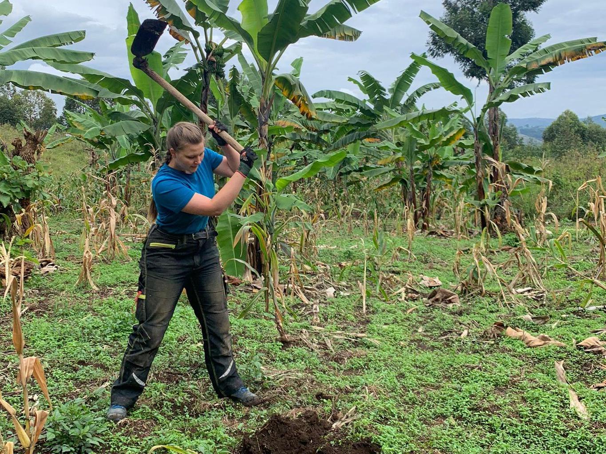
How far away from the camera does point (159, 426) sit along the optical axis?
3.19 metres

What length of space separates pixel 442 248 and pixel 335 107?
5.45 meters

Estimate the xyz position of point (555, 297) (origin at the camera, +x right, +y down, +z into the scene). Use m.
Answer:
(2.70, 0.75, 5.52)

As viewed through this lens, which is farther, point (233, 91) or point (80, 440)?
point (233, 91)

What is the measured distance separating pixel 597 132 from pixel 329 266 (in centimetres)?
2775

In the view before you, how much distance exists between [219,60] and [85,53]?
2872 millimetres

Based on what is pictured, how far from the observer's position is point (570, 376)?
12.5 feet

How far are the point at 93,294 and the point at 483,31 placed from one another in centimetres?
2211

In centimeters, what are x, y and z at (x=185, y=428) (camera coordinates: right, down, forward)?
(-72, 124, 317)

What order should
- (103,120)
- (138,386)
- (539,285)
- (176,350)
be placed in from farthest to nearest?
(103,120), (539,285), (176,350), (138,386)

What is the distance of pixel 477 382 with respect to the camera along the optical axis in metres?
3.82

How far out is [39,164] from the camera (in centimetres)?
699

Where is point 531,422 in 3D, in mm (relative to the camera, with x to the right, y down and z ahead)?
(1428, 1221, 3223)

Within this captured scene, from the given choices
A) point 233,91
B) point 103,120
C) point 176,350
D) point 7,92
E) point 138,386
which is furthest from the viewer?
point 7,92

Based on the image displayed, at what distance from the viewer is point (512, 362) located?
13.6 ft

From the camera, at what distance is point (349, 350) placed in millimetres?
4531

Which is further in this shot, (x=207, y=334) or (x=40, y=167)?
(x=40, y=167)

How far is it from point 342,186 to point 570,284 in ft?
22.8

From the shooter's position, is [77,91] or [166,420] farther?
[77,91]

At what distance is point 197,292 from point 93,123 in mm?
7781

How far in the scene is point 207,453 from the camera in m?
2.75

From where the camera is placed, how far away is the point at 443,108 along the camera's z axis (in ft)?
29.1

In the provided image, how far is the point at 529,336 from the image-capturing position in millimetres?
4551
